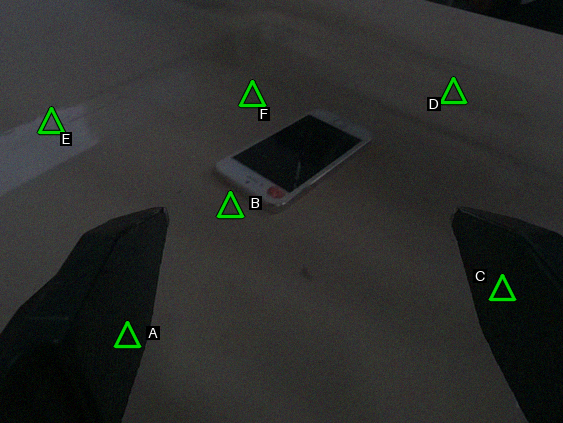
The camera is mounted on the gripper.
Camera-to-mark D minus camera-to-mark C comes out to 0.320 metres.
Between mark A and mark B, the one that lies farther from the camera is mark B.
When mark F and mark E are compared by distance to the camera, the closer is mark E.
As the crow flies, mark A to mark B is 0.178 metres.
